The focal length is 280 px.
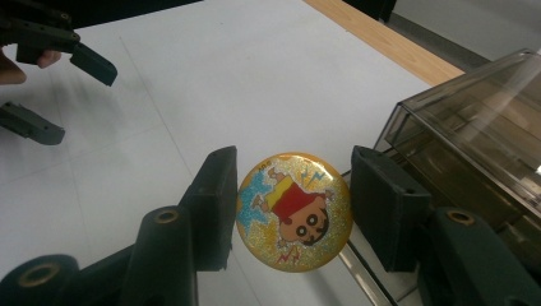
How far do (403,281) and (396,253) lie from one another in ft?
0.524

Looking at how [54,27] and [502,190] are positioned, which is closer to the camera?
[502,190]

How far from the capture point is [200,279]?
7.74 inches

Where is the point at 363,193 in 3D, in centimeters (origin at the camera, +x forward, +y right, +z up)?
(8.3, 2.8, -1.2)

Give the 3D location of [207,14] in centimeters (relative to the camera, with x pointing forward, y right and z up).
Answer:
(42.9, -9.7, 21.5)

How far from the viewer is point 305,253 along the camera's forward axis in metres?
0.081

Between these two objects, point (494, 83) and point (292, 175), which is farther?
point (494, 83)

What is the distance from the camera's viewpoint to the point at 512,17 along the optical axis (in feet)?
4.077

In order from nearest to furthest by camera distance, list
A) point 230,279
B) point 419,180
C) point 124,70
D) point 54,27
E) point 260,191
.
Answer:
1. point 260,191
2. point 419,180
3. point 230,279
4. point 54,27
5. point 124,70

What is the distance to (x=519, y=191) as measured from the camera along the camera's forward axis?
5.02 inches

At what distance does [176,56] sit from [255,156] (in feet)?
0.636

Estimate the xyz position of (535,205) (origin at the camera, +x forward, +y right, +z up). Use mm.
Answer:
(123, 118, -24)

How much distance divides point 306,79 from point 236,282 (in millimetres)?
241

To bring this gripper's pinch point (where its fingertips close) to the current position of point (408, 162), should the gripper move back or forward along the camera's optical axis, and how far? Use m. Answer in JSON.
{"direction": "forward", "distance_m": 0.064}

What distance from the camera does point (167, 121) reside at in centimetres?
29.0

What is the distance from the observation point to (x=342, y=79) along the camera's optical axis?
1.120 ft

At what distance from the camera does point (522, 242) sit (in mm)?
131

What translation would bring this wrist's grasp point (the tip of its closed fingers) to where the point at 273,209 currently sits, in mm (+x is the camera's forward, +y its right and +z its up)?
(-28, -8, -11)

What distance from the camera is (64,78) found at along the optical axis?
0.328 meters

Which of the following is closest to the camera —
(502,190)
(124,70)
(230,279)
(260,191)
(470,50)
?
(260,191)

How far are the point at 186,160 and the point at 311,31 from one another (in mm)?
277

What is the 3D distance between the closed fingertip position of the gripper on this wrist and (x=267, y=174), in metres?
0.027

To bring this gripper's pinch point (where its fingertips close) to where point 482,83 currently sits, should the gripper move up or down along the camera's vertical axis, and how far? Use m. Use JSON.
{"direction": "up", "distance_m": 0.052}

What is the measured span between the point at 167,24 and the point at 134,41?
0.058m

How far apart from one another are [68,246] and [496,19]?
1763mm

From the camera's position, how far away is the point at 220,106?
307 millimetres
